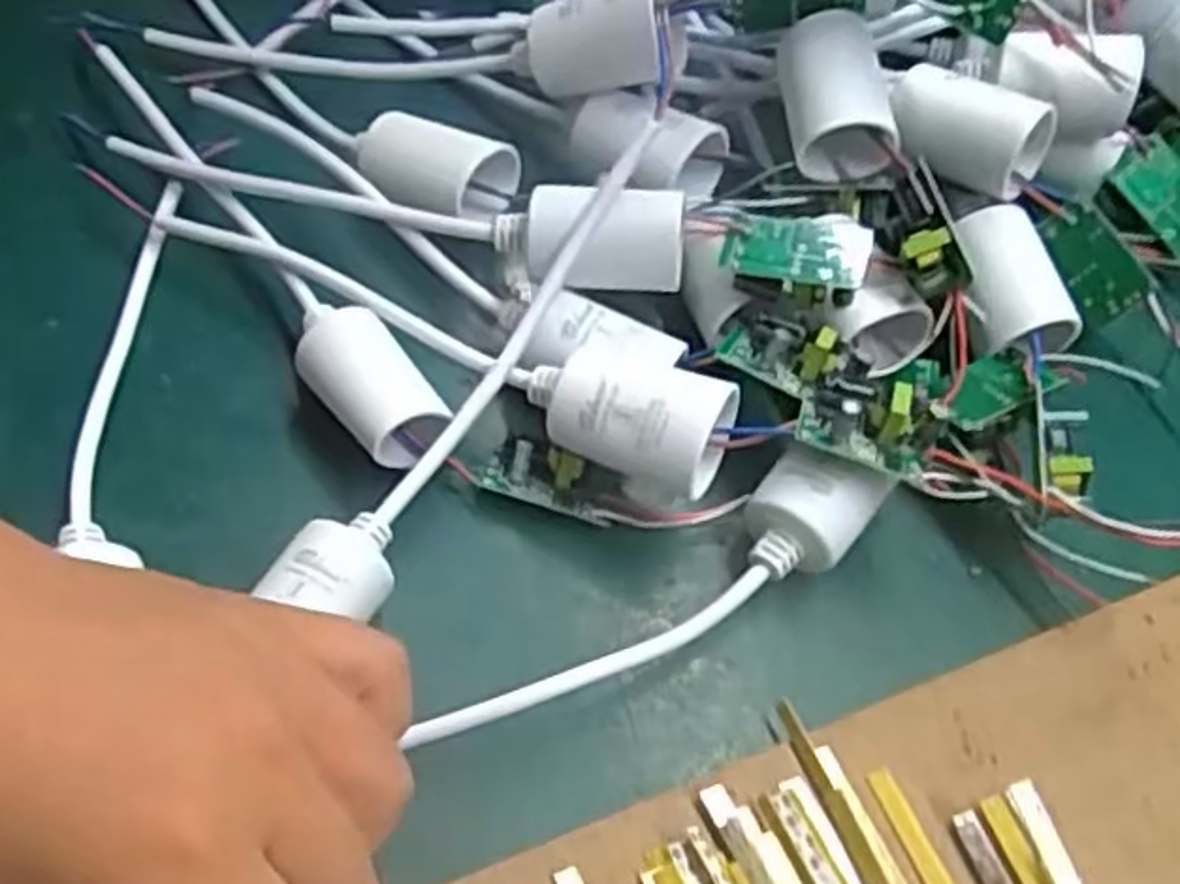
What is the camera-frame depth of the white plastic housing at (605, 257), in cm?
30.9
